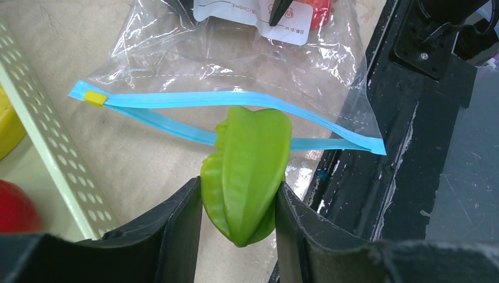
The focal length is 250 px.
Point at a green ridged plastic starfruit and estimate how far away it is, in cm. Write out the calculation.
Pixel: (243, 170)
Edges: (202, 166), (279, 183)
Apparent size = √((279 − 202)² + (183 − 166)²) = 79 px
Physical size ≈ 4.3 cm
Depth = focal length × physical size / apparent size = 250 × 4.3 / 79 = 13.6 cm
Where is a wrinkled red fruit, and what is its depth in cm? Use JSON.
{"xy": [19, 216], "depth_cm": 17.0}
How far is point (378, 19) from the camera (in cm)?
32.8
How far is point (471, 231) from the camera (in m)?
0.262
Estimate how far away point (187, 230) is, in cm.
10.5
